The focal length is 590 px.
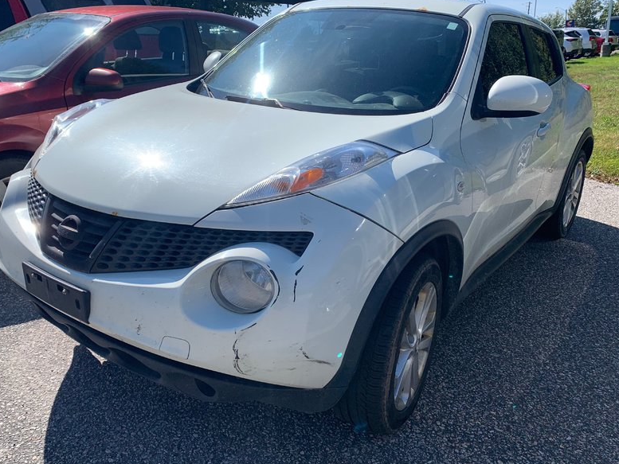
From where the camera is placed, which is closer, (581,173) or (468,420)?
(468,420)

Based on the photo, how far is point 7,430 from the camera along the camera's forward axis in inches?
93.8

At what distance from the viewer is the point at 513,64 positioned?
338 centimetres

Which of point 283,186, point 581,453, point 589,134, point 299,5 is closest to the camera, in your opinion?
point 283,186

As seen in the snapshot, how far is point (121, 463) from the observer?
222 centimetres

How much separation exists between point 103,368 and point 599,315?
2.81m

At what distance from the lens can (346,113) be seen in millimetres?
2591

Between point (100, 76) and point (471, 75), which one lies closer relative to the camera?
point (471, 75)

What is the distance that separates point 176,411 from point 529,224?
2.43 m

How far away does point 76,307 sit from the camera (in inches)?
81.8

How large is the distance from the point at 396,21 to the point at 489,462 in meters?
2.20

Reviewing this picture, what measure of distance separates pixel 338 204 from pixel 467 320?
5.84 ft

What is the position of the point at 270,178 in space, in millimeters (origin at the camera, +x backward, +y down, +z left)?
(-2042, -186, 136)

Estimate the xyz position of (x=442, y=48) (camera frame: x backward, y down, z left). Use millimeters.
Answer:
(-2916, -914, -663)

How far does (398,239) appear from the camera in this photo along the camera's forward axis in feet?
6.80

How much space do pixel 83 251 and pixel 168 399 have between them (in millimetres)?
855

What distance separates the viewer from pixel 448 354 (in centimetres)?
307

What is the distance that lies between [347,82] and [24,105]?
2.40m

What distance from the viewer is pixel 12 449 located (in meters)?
2.28

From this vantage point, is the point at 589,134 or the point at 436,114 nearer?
the point at 436,114

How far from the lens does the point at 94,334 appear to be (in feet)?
6.95

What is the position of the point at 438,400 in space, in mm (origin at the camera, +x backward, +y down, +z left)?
(-2682, 764, -584)

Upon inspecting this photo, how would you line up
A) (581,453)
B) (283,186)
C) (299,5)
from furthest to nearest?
(299,5) > (581,453) > (283,186)
